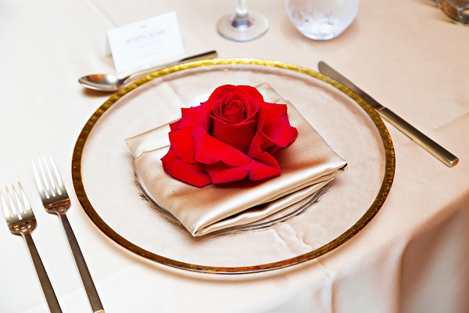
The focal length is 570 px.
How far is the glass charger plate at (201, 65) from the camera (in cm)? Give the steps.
Edge pixels: (71, 166), (396, 166)
Real size parallel to the image plane: about 39.0 cm
Size in the image = 396 - 71 = 325 px
Depth = focal length * real size / size in the image = 570 * 39.0 / 325 = 68.4 cm
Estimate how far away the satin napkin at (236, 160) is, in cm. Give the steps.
Edge pixels: (154, 202), (303, 116)
Real size parallel to the image plane: about 19.3 cm
Size in the image = sqrt((303 - 154)^2 + (202 - 116)^2) = 172 px
Depth = focal length * real size / size in the image = 570 * 19.3 / 172 = 64.0 cm
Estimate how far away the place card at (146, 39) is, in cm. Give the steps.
Edge pixels: (110, 52), (180, 31)
Real size parallel to the image plane: about 12.1 cm
Size in the image = sqrt((180 - 110)^2 + (52 - 31)^2) = 73 px
Depth = focal length * real size / size in the image = 570 * 12.1 / 73 = 94.5 cm
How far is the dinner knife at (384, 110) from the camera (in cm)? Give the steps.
Edge pixels: (317, 64), (455, 164)
Real size parallel to the image plane: about 23.3 cm
Size in the image = sqrt((455 - 317)^2 + (164 - 64)^2) = 170 px
Depth = focal length * real size / size in the image = 570 * 23.3 / 170 = 78.1 cm
